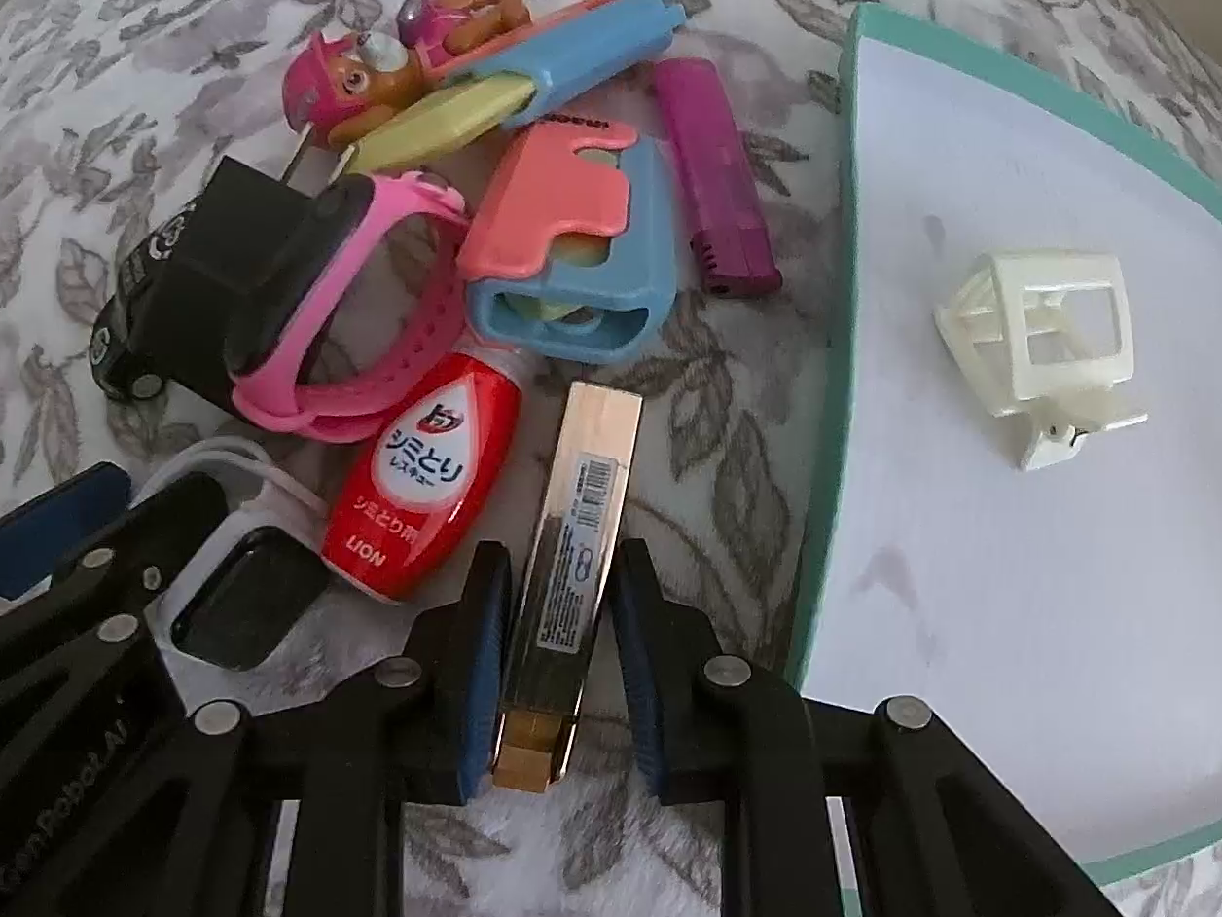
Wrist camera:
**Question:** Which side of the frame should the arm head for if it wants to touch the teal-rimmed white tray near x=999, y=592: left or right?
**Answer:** right

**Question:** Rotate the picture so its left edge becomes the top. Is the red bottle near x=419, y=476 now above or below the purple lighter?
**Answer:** above

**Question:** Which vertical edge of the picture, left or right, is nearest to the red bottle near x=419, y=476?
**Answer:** left

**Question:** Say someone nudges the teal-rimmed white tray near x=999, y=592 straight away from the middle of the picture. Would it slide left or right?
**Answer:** right

